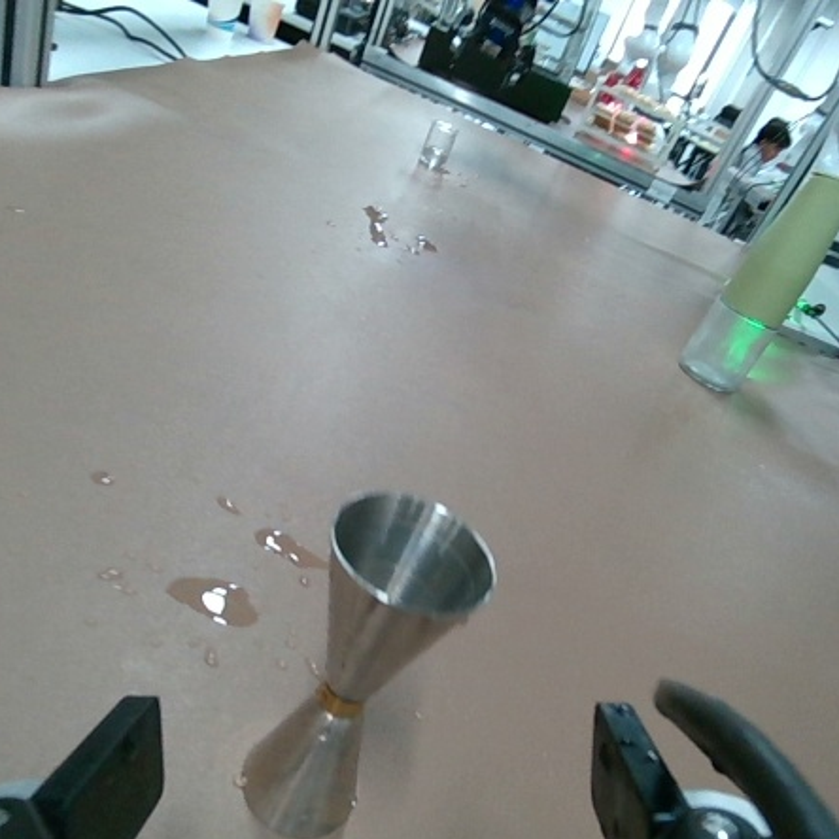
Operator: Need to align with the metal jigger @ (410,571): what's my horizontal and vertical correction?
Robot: right by 0.6 cm and up by 2.4 cm
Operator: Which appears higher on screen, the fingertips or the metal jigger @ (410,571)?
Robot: the metal jigger @ (410,571)
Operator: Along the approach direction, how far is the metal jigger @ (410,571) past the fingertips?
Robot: about 5.8 cm
